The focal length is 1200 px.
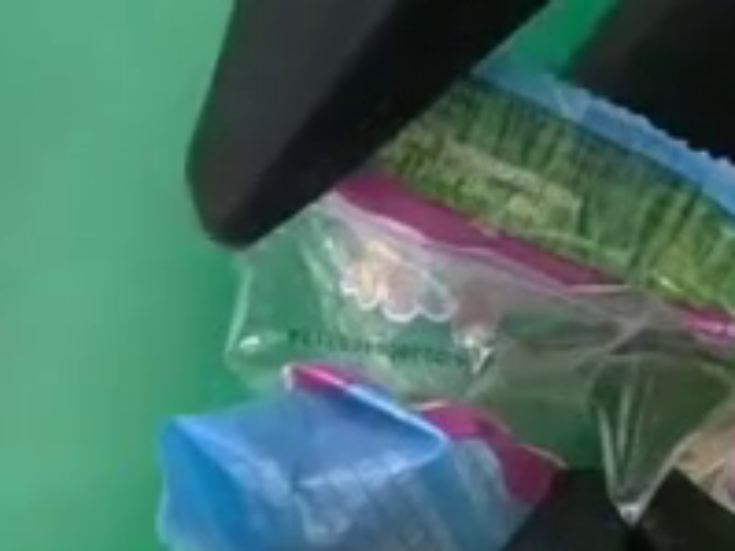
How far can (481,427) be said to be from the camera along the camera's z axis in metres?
0.108

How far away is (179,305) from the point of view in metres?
0.157

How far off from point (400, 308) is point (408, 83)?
0.084ft

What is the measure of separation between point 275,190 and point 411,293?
1.8 centimetres

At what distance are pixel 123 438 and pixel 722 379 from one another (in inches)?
3.10

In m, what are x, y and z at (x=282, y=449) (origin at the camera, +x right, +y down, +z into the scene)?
(-0.007, 0.016, 0.109)

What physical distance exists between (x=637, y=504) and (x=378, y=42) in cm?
4.2

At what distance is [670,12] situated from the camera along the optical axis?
0.422 ft

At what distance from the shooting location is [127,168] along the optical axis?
0.522ft

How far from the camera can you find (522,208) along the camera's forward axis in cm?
11.3

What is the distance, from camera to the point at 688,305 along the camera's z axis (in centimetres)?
10.8

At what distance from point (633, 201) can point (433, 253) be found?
0.020 meters

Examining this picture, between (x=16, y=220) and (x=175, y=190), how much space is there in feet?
0.066

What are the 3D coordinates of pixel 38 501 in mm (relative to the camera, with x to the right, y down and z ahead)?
(-40, 28, 150)

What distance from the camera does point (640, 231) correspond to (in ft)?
0.358

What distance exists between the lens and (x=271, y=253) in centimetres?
12.1

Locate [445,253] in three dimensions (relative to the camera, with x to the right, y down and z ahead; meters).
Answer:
(0.008, -0.002, 0.115)

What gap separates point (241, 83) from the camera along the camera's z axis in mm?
108
